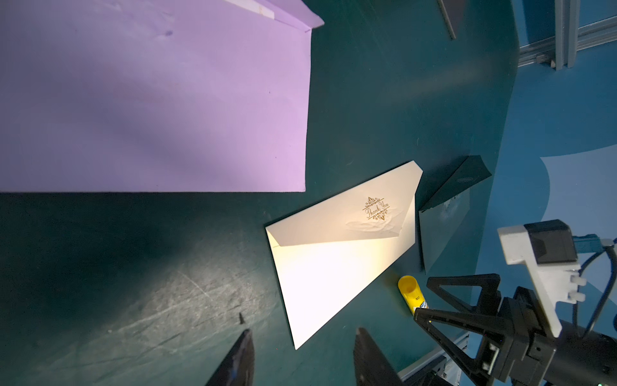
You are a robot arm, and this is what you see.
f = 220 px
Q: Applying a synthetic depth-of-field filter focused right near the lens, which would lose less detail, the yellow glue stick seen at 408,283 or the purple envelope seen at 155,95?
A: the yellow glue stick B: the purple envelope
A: B: the purple envelope
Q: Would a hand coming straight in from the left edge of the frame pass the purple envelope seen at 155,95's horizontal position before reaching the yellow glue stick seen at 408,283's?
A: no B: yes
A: B: yes
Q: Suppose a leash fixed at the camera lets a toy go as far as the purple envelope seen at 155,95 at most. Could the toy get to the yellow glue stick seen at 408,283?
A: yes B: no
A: B: no
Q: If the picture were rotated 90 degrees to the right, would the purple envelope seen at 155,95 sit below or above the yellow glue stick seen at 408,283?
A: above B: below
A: A: above
